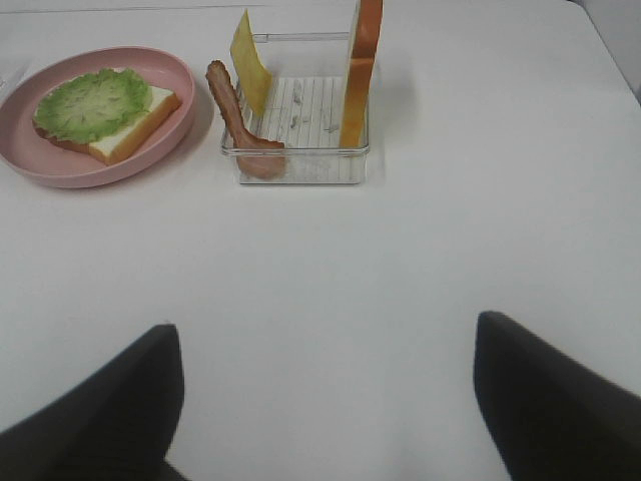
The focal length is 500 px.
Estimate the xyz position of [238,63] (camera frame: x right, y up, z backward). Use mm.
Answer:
(-81, 155, -492)

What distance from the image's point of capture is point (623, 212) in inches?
16.91

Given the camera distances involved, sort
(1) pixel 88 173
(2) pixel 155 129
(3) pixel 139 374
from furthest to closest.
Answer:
(2) pixel 155 129 → (1) pixel 88 173 → (3) pixel 139 374

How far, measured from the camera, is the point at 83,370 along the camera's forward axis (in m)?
0.37

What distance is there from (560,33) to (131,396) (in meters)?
0.66

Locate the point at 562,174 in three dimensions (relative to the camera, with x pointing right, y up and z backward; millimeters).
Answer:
(220, 43, -461)

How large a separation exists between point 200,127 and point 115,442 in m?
0.48

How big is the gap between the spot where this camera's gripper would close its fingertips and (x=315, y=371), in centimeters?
24.6

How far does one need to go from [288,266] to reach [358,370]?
10.5cm

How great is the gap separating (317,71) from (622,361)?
0.41 meters

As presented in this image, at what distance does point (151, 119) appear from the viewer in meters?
0.51

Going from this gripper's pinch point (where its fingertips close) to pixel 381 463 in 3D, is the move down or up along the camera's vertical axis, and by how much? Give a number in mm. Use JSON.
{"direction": "down", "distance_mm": 119}

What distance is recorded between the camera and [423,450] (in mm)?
318

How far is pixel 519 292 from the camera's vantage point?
386mm

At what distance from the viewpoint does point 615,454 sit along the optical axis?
6.8 centimetres

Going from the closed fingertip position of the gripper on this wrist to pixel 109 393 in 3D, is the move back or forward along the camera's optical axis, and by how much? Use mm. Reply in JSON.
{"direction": "back", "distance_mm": 35}

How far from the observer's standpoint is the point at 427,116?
52.4cm

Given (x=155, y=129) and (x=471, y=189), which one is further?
(x=155, y=129)

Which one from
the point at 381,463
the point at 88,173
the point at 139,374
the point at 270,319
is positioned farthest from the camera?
the point at 88,173

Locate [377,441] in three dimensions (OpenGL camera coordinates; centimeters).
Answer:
(3.6, -14.0, -32.3)

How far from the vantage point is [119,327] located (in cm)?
38.7

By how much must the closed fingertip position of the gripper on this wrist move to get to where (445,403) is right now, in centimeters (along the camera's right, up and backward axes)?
(8.2, -8.9, -21.5)

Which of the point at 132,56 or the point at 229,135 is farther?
the point at 132,56

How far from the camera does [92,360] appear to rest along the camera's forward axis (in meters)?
0.37

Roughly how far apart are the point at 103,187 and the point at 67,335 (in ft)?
0.51

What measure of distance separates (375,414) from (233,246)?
182mm

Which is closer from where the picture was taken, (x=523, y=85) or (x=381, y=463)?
(x=381, y=463)
